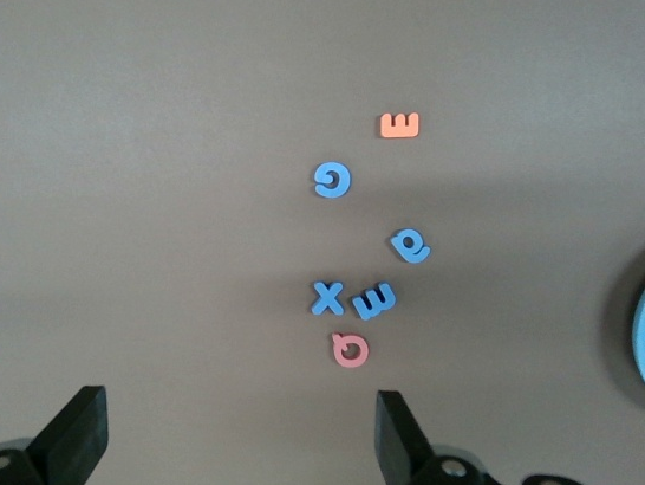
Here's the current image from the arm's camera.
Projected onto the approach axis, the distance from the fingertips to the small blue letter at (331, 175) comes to 26 centimetres.
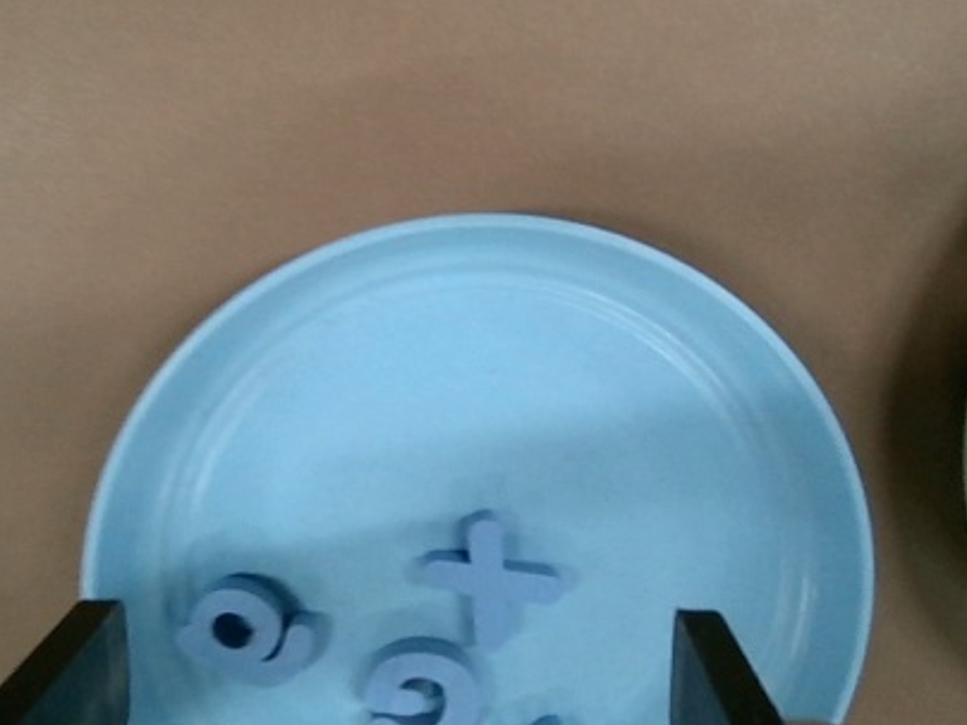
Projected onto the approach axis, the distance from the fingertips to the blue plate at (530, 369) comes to 8 centimetres.
